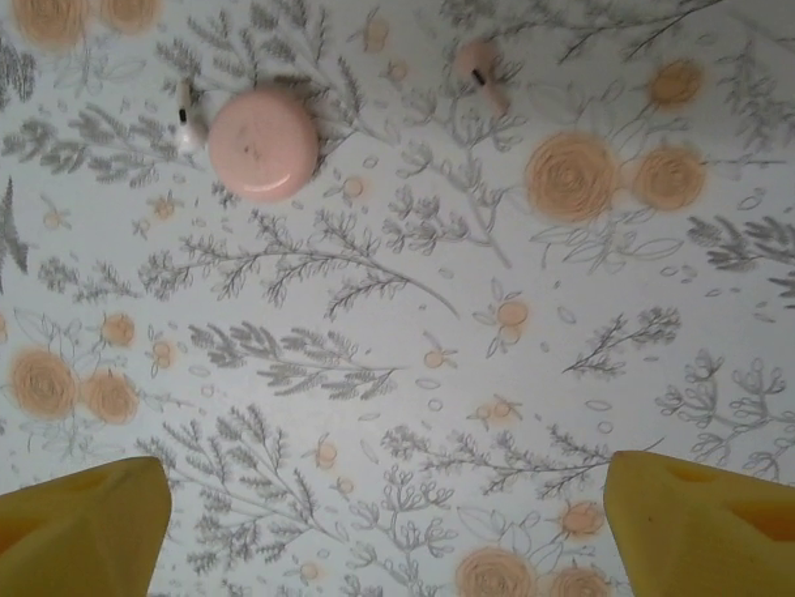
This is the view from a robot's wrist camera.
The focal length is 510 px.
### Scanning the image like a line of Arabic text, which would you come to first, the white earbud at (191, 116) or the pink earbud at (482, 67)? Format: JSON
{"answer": "the pink earbud"}

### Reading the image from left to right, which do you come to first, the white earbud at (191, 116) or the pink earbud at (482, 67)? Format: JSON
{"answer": "the white earbud"}

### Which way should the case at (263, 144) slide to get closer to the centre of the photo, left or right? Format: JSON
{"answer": "right"}

